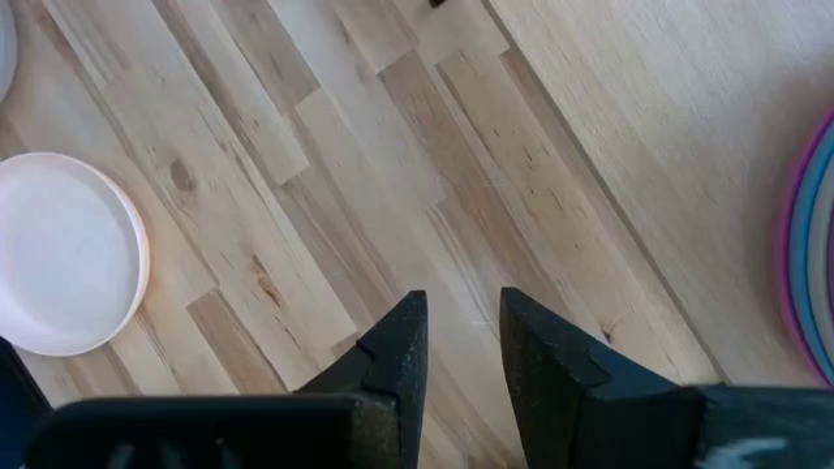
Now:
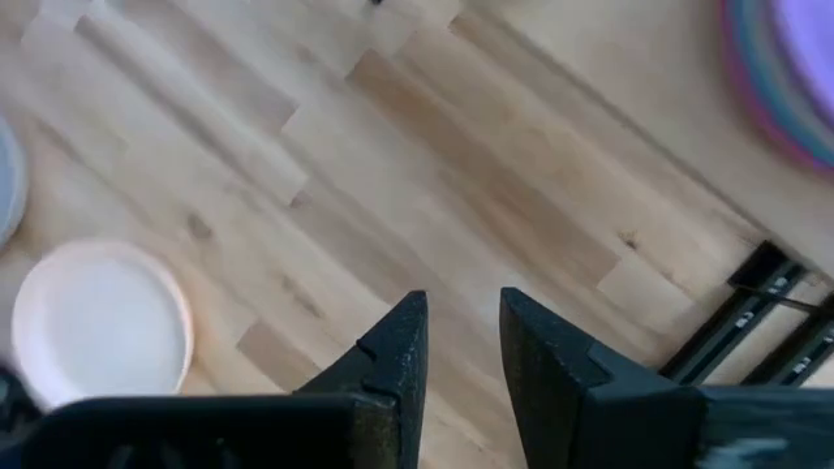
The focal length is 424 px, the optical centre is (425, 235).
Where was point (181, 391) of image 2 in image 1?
[119, 332]
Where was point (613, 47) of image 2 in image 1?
[658, 172]
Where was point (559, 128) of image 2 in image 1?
[576, 198]
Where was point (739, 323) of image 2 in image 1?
hidden
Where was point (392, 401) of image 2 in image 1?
on the gripper
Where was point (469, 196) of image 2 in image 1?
[464, 235]
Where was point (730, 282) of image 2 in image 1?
hidden
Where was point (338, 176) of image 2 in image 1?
[338, 172]
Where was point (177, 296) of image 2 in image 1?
[140, 240]
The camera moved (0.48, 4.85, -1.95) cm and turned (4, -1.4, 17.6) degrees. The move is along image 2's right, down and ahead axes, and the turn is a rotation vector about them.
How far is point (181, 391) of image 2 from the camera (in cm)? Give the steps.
In image 1: (119, 332)
Lens distortion: small
Corrected for the turn = (119, 332) rotated by (-4, 1.4, -17.6) degrees = (175, 450)
Disparity in y = 450 − 391 = 59 px
Pixels from centre = 450 − 235 = 215 px
Depth = (focal length × move down − pixels from centre × move ahead) / disparity = (424 × 4.85 − 215 × (-1.95)) / 59 = (2056.4 − (-419.25)) / 59 = 2475.65 / 59 = 42.0 cm
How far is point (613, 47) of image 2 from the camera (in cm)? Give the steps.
In image 1: (658, 172)
Lens distortion: small
Corrected for the turn = (658, 172) rotated by (-4, 1.4, -17.6) degrees = (643, 132)
Disparity in y = 132 − 47 = 85 px
Pixels from centre = 132 − 235 = -103 px
Depth = (focal length × move down − pixels from centre × move ahead) / disparity = (424 × 4.85 − (-103) × (-1.95)) / 85 = (2056.4 − 200.85) / 85 = 1855.55 / 85 = 21.8 cm
